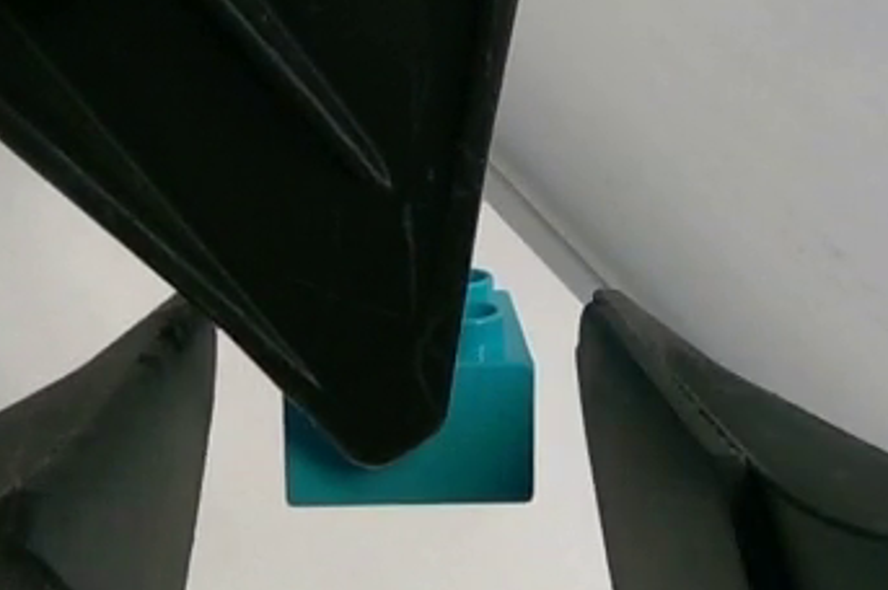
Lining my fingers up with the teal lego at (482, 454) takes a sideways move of 1 cm to the right.
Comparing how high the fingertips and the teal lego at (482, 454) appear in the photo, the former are higher.
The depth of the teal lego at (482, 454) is 13 cm.
